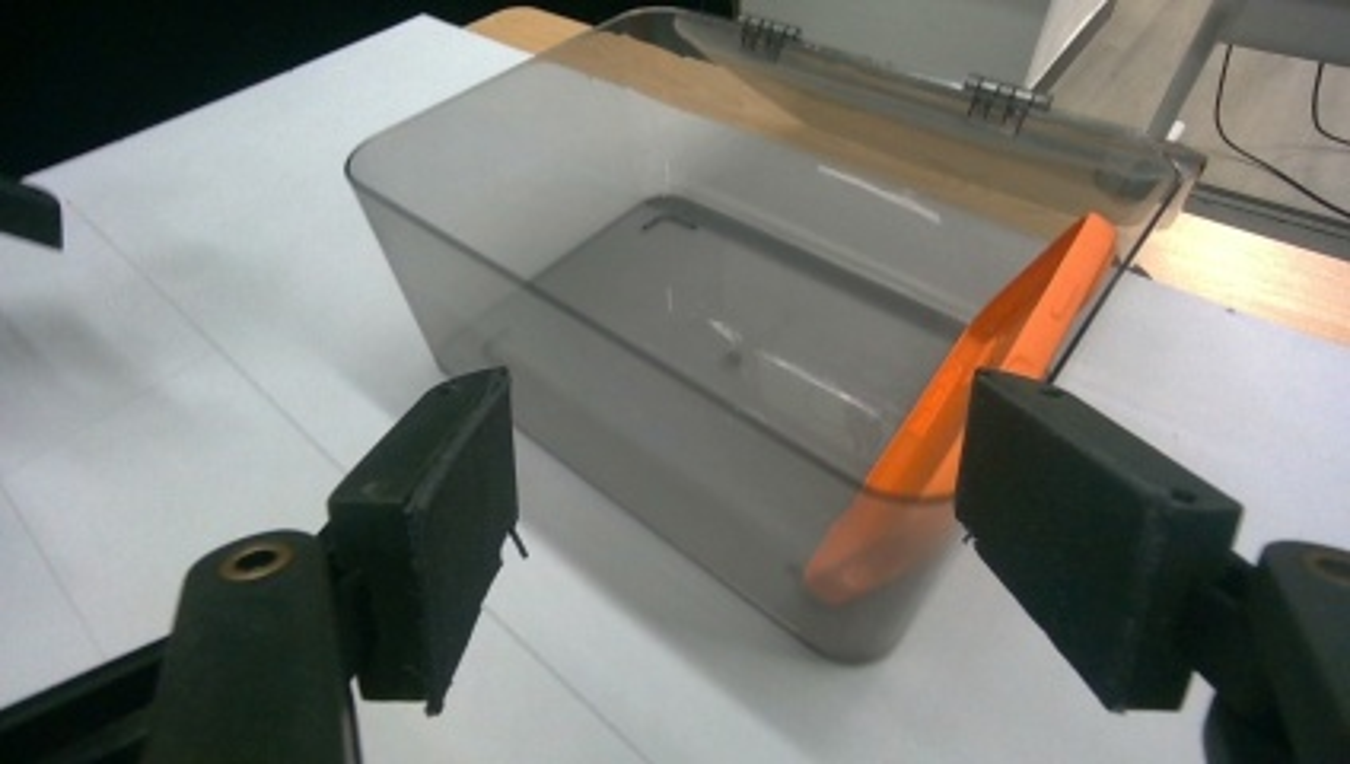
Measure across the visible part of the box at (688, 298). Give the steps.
Physical size ≈ 19.7 cm
Opposite edges: (578, 471), (843, 55)
Size in the image = √((843 − 578)² + (471 − 55)²) = 493 px
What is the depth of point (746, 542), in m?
0.20
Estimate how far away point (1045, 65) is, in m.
1.53
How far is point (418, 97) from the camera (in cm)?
47.9
